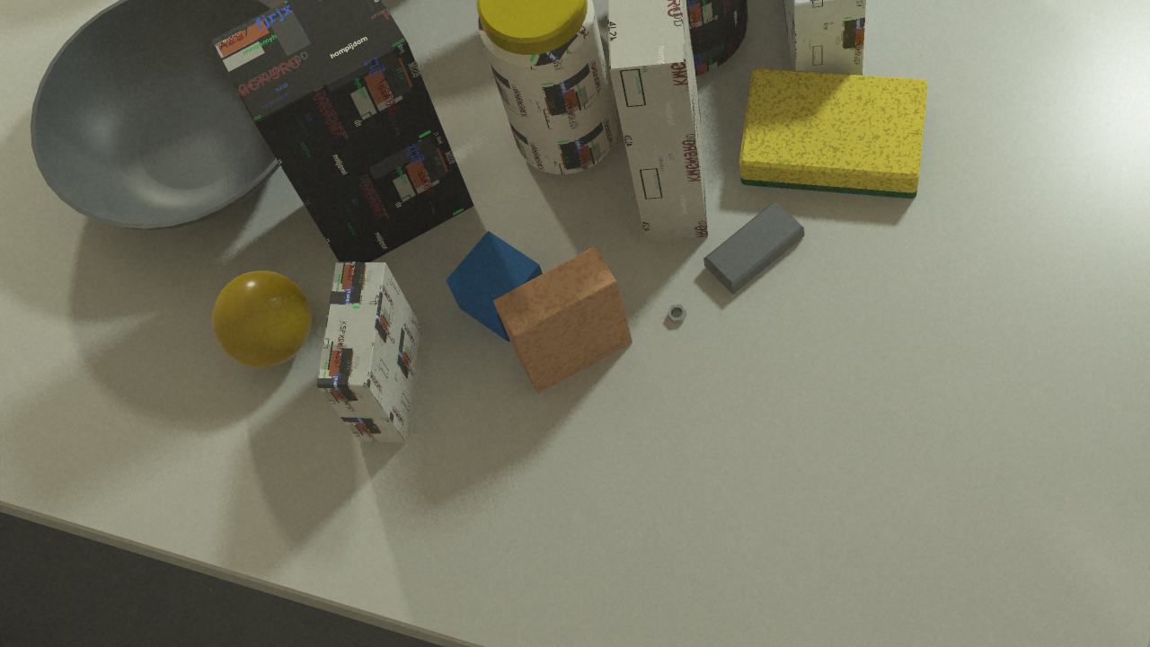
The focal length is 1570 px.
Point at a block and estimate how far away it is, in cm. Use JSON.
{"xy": [490, 279], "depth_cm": 89.7}
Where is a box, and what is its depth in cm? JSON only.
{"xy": [347, 121], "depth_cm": 83.3}
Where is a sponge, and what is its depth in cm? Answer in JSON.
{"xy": [834, 133], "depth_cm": 91.9}
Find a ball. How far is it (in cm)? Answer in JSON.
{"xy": [261, 319], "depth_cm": 89.0}
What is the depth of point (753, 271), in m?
0.909
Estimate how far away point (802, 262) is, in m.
0.917
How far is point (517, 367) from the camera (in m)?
0.915
